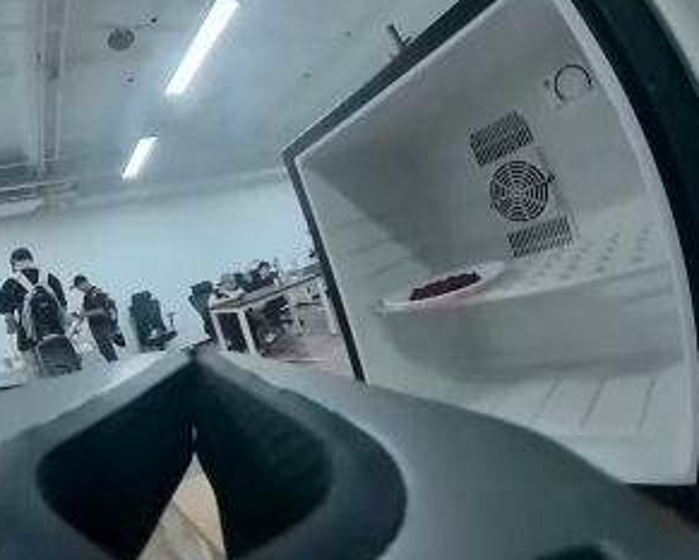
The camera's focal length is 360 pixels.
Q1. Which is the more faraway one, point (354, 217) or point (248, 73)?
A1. point (248, 73)

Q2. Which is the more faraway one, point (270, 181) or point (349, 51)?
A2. point (270, 181)

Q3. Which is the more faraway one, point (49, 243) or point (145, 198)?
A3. point (145, 198)

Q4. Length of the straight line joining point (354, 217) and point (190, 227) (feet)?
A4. 15.8

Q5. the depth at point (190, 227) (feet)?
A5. 15.7

